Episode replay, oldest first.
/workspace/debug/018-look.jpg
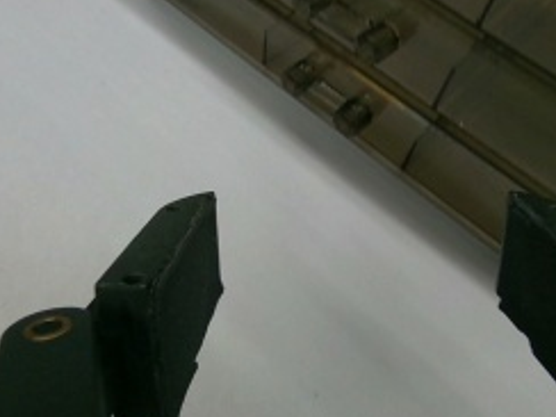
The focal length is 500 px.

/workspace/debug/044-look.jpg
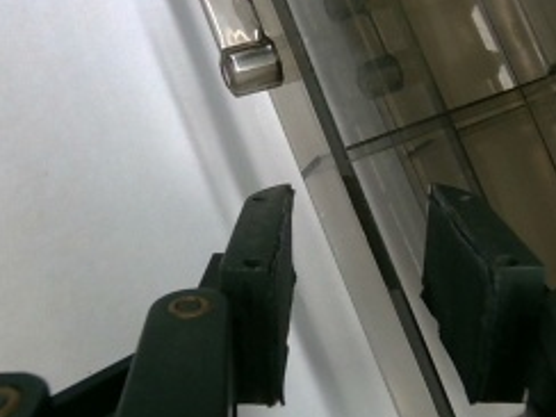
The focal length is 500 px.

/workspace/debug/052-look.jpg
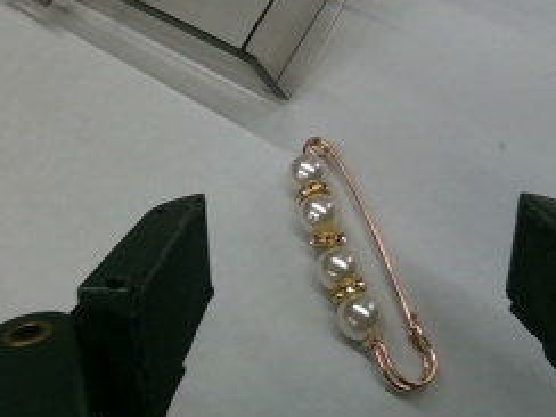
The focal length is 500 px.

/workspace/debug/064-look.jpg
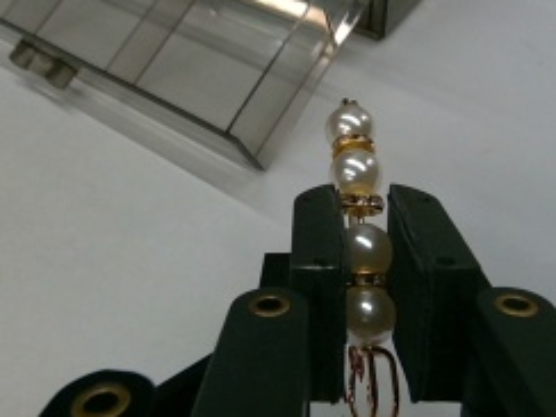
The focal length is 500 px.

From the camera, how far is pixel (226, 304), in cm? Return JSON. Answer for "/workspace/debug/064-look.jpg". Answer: {"result_cm": 16.6}
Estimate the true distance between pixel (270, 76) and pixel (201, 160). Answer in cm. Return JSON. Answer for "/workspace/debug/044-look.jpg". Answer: {"result_cm": 5.6}
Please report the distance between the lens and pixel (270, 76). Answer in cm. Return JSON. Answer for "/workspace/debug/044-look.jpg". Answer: {"result_cm": 10.0}
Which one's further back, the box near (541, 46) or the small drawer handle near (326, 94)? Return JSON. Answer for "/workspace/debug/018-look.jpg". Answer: {"result": "small drawer handle"}
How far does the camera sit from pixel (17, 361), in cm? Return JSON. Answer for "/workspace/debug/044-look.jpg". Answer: {"result_cm": 13.8}
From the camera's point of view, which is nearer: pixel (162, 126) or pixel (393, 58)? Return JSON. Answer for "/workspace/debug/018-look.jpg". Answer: {"result": "pixel (393, 58)"}
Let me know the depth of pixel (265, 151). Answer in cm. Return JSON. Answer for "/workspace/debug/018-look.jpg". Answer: {"result_cm": 18.6}
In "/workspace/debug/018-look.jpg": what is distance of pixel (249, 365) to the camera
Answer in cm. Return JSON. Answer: {"result_cm": 15.0}
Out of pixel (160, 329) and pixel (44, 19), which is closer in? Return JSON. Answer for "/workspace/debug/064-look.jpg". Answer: {"result": "pixel (160, 329)"}
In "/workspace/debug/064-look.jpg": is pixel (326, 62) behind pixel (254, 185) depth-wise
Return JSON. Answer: {"result": true}
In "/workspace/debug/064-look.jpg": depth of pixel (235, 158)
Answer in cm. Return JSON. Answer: {"result_cm": 20.2}
